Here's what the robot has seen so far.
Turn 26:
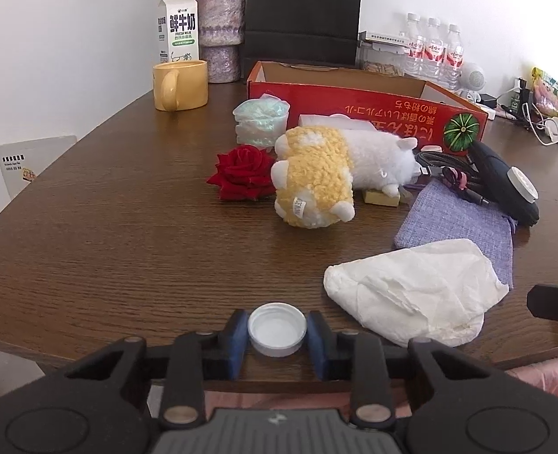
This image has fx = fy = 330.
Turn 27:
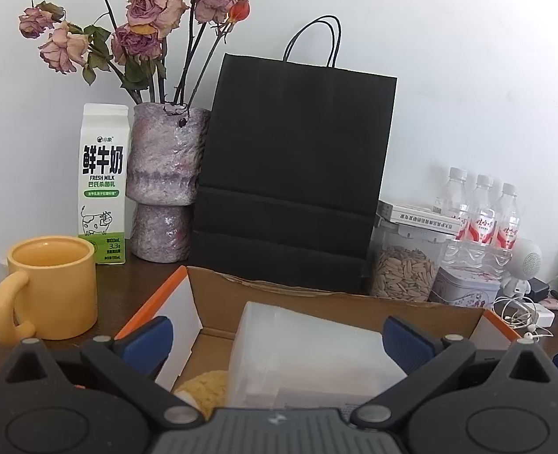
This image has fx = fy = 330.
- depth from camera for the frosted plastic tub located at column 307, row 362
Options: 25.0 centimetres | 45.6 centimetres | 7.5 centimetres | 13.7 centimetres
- 13.7 centimetres
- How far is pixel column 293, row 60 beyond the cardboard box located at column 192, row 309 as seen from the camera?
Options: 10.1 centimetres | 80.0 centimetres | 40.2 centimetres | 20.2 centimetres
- 20.2 centimetres
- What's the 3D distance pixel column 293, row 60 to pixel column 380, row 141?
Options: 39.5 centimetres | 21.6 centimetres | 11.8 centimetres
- 21.6 centimetres
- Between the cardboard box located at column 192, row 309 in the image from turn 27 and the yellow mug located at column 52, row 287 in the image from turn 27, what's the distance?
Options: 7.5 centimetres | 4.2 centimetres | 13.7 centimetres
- 13.7 centimetres
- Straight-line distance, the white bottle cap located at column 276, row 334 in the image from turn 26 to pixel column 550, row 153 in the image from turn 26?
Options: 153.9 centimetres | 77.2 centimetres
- 77.2 centimetres
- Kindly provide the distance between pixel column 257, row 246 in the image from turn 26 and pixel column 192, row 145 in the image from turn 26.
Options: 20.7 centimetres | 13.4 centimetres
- 20.7 centimetres
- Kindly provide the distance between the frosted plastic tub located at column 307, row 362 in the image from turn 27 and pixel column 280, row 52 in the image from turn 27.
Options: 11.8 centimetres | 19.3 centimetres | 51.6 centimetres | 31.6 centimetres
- 51.6 centimetres
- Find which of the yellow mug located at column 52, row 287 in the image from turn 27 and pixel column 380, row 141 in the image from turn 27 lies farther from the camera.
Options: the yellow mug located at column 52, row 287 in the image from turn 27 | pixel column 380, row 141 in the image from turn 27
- pixel column 380, row 141 in the image from turn 27
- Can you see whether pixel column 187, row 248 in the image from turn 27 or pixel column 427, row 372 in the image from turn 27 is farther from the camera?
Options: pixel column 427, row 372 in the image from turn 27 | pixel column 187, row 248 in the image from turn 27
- pixel column 187, row 248 in the image from turn 27
